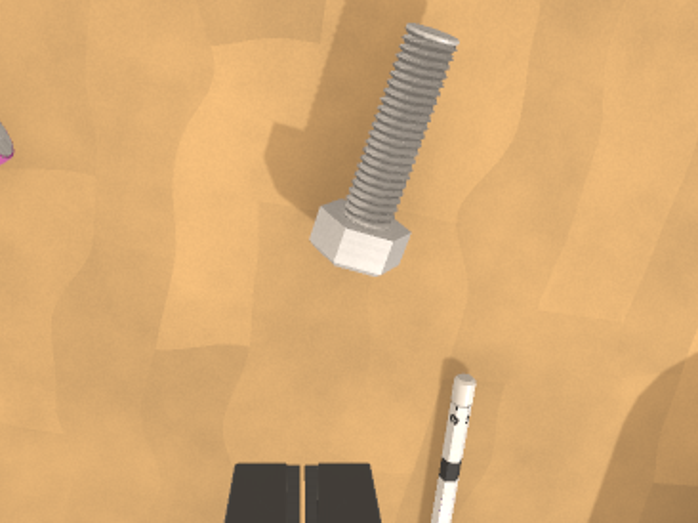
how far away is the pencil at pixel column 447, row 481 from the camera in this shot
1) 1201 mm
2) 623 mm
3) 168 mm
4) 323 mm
4) 323 mm
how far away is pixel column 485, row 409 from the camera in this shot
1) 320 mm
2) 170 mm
1) 320 mm
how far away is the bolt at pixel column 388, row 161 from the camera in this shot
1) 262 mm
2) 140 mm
1) 262 mm
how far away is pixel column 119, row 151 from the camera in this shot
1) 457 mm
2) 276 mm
2) 276 mm
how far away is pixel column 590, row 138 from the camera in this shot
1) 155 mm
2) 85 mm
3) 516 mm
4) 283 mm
4) 283 mm
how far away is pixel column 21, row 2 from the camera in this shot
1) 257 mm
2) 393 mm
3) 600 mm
1) 257 mm
